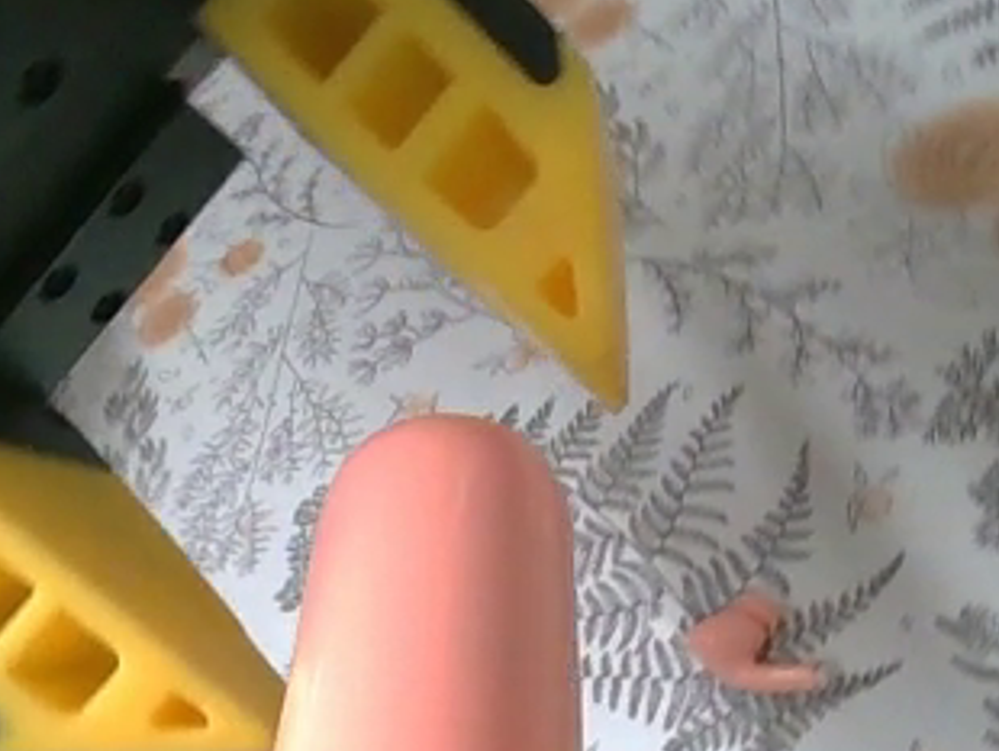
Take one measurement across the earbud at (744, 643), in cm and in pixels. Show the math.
Physical size ≈ 2.3 cm
Endpoints: (723, 608), (777, 696)
Size in the image = √((777 - 723)² + (696 - 608)²) = 103 px
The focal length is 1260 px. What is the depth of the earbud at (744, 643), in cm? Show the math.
Depth = focal length · physical size / size in the image = 1260 · 2.3 / 103 = 28.1 cm
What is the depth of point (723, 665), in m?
0.290
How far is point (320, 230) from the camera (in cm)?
49.1
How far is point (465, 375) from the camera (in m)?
0.401
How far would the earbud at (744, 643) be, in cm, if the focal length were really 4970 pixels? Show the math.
Depth = focal length · physical size / size in the image = 4970 · 2.3 / 103 = 111.0 cm
